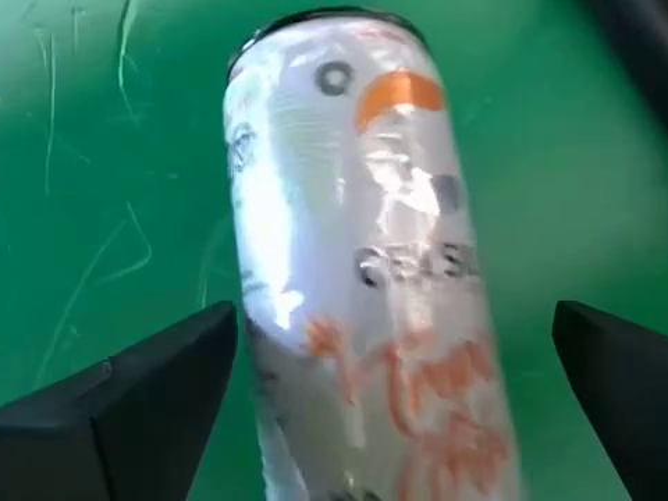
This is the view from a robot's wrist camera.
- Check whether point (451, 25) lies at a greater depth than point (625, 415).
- Yes.
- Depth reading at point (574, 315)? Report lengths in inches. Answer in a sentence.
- It's about 3.8 in away.
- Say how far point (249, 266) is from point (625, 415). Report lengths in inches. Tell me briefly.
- About 3.1 in.
